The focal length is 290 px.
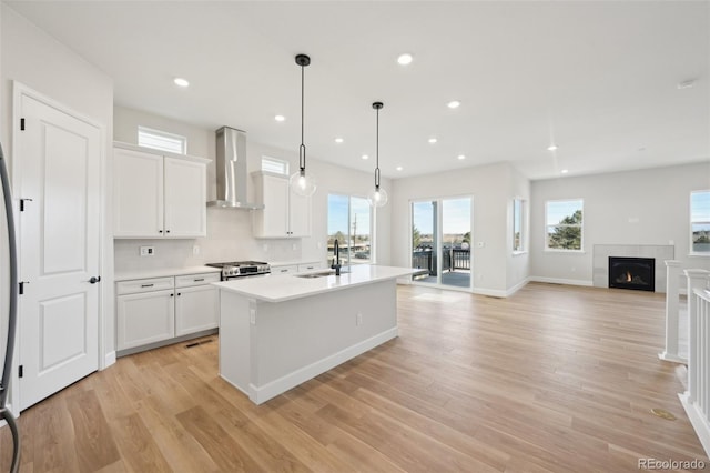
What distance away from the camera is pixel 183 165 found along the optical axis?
3.88m

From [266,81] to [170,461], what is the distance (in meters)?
3.27

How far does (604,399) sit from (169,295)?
4.50 meters

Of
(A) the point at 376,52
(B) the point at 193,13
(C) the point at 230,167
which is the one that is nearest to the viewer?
(B) the point at 193,13

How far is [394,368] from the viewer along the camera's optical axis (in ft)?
9.96

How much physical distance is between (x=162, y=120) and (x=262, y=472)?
4.28 metres

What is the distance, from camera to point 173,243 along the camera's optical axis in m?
4.07

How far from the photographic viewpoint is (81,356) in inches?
108

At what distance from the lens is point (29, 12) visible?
2.19 meters

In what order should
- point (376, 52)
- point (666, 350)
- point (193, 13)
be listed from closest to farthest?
point (193, 13) → point (376, 52) → point (666, 350)

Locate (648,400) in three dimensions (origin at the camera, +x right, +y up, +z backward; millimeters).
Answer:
(2437, -1359, -2443)

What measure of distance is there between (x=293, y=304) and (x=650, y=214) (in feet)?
28.7

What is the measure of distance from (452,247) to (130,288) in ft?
21.5

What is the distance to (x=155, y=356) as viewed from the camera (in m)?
3.29

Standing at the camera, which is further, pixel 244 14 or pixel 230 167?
pixel 230 167

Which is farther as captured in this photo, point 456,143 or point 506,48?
point 456,143

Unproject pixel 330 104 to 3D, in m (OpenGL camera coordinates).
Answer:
(-0.31, 1.62, -3.63)

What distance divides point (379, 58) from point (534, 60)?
141 centimetres

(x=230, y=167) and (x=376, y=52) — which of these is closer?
(x=376, y=52)

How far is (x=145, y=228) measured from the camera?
3527mm

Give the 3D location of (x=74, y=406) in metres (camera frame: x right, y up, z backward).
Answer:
(-2.22, -1.35, -2.33)

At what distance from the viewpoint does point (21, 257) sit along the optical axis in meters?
2.24

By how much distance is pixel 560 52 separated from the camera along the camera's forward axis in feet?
8.39
